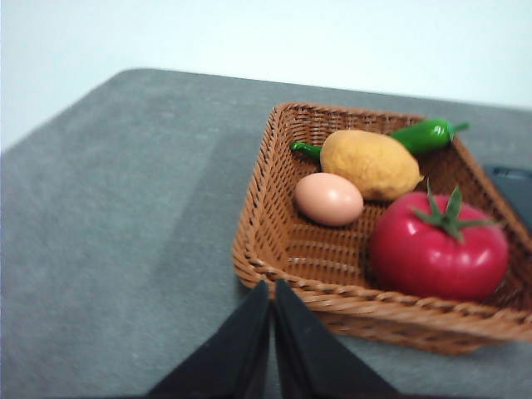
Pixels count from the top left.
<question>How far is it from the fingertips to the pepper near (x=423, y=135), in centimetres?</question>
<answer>31.0 cm</answer>
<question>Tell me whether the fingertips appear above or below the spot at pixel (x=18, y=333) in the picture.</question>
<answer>above</answer>
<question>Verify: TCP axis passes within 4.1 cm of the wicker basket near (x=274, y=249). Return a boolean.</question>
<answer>false</answer>
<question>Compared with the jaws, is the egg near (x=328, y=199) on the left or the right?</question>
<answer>right</answer>
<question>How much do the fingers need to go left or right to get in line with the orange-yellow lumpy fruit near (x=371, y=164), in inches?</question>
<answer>right 3.4 in</answer>
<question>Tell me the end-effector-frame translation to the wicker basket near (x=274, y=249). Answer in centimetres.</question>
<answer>right 0.1 cm, down 5.9 cm, forward 13.9 cm</answer>
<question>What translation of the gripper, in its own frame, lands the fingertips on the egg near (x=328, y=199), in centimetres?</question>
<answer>right 4.5 cm, down 3.6 cm, forward 18.1 cm</answer>
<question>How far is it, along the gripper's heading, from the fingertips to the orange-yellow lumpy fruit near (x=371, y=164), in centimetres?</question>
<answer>21.7 cm</answer>
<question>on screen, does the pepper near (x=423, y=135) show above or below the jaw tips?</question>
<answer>above</answer>
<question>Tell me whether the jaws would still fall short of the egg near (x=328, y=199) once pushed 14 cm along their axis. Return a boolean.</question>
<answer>true</answer>
